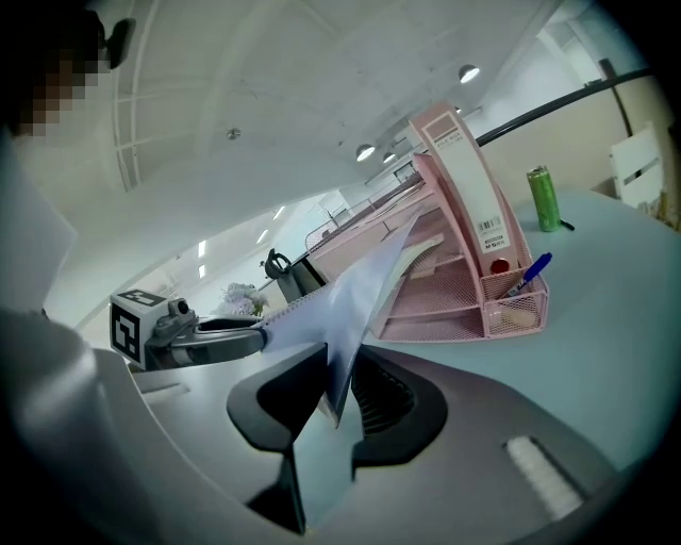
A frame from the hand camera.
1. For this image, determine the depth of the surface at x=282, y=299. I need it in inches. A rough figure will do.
Around 52 in.
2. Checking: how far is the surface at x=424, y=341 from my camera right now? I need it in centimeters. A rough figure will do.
Around 27 cm.
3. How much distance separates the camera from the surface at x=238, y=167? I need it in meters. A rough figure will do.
Around 2.34 m.
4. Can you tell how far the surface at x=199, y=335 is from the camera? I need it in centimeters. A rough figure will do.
Around 13 cm.
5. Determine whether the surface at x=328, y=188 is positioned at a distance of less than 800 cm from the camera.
Yes.
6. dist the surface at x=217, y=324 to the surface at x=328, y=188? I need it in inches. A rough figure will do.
Around 188 in.
